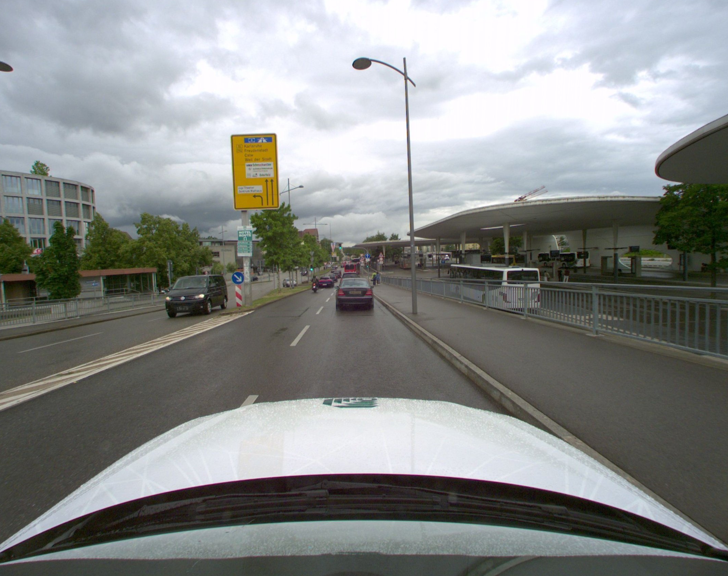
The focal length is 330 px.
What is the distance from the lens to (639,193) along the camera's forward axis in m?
24.6

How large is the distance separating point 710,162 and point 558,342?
39.9 feet

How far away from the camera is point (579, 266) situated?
5257cm

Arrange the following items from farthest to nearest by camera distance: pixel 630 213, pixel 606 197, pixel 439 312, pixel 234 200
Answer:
pixel 630 213, pixel 606 197, pixel 234 200, pixel 439 312

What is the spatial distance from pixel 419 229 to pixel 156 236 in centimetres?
3586

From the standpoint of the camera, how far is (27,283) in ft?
106

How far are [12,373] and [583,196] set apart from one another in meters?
29.1

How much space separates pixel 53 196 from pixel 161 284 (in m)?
40.1

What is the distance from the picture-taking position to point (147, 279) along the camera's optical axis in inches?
1577

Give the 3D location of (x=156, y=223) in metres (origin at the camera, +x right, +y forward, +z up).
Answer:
(-28.28, 42.88, 8.61)

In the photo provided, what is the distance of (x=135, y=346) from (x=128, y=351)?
666 mm

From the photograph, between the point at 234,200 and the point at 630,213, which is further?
the point at 630,213

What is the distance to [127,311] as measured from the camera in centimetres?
2016

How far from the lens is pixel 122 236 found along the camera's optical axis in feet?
152

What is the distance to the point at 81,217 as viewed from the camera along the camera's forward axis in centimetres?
6414

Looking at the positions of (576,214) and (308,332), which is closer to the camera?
(308,332)

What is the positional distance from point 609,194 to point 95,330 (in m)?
30.4

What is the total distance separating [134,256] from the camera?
154 feet

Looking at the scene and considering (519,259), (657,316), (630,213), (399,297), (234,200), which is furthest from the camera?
(519,259)

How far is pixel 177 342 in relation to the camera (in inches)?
303

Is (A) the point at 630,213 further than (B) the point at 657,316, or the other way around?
(A) the point at 630,213

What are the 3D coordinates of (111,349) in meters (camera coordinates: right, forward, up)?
(-6.07, 7.64, -1.45)

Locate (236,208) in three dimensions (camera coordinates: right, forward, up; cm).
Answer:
(-641, 1604, 392)
